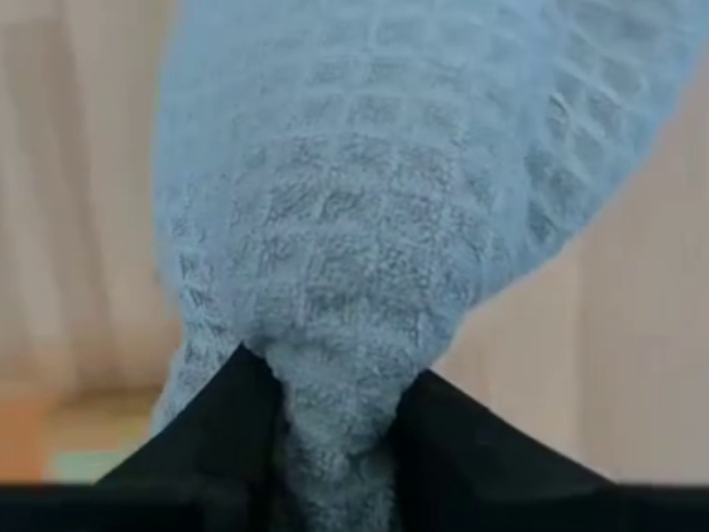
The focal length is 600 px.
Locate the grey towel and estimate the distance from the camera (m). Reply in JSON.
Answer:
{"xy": [418, 156], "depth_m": 0.090}

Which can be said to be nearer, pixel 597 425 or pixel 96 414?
pixel 96 414

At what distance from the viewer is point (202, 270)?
0.11m

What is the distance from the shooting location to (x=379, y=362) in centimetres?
8.5

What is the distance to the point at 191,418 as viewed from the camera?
0.07 m

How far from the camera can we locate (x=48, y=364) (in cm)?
29.6

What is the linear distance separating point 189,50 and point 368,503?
0.293 ft

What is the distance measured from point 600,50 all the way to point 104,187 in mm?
235

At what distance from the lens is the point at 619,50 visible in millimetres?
111

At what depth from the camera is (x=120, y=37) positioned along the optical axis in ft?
0.87

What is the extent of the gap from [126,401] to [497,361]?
7.37 inches

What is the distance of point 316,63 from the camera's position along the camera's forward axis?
0.315 feet

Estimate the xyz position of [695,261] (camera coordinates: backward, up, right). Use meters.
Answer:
(-0.310, 0.002, 0.161)

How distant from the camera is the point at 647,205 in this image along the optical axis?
0.30 metres

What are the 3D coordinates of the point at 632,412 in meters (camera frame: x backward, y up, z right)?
(-0.326, -0.075, 0.140)

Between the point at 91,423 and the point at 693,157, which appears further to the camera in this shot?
the point at 693,157

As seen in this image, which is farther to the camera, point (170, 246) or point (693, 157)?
point (693, 157)

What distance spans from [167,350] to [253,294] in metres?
0.23
